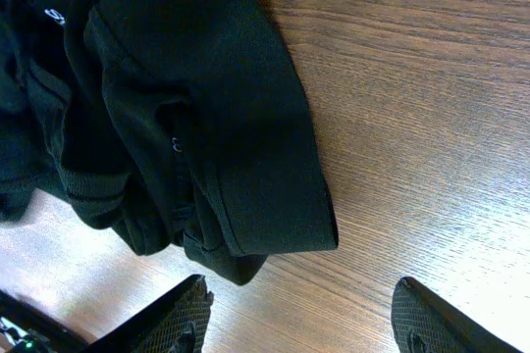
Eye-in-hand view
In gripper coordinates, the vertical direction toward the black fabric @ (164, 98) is up.
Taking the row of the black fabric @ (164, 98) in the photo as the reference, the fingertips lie below it.
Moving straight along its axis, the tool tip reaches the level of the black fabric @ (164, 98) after 12 cm.
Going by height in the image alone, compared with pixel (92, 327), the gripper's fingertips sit higher.
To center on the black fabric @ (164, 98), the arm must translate left.
